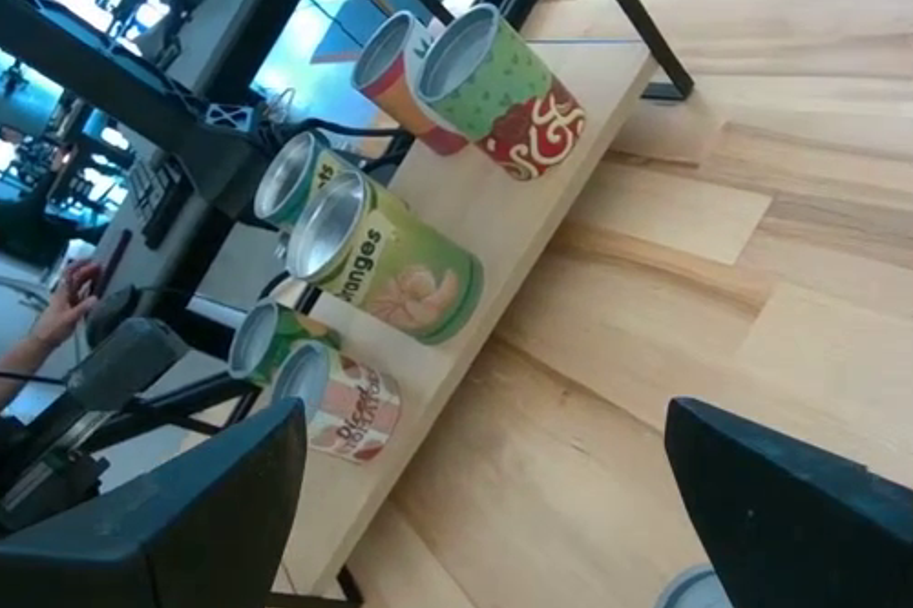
which way to nudge the arm for the green-labelled can near column 307, row 165, left or right -> left
remaining fingertip advance to the green-labelled can near column 307, row 165? (in millimetres) -> 301 millimetres
In camera terms, does the TCP go up or down to point at the green-labelled can near column 307, row 165? -> up
